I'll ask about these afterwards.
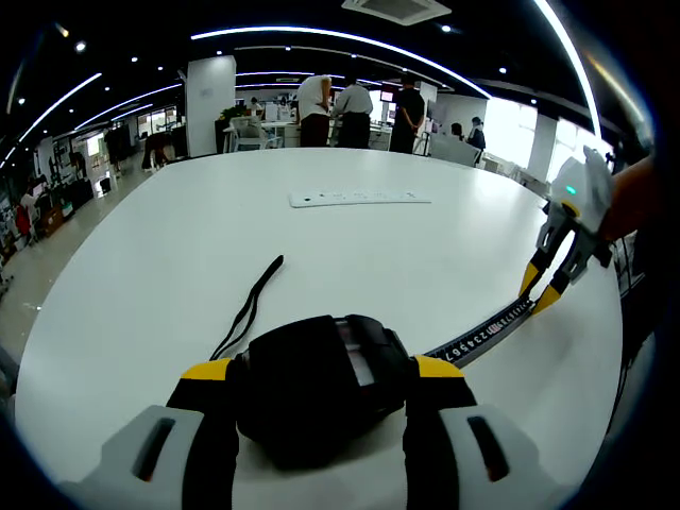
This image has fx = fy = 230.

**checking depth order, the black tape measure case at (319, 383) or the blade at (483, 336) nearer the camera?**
the black tape measure case

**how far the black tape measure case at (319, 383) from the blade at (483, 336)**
17.6 centimeters

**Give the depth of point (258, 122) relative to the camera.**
211.2 centimeters

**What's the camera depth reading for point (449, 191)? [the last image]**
53.7 centimeters

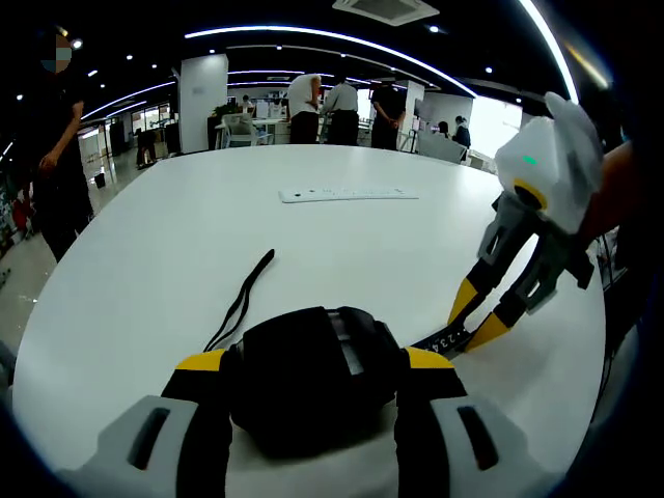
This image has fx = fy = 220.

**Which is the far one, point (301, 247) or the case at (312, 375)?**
point (301, 247)

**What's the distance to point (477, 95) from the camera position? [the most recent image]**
364.1 centimeters

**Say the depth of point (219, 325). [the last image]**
15.9 centimeters

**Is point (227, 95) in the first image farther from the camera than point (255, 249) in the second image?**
yes

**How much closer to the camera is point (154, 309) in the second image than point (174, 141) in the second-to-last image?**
373.0 centimeters

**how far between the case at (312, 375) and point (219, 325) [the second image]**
12.0 centimeters

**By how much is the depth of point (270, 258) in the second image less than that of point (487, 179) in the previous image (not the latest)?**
68.1 centimeters

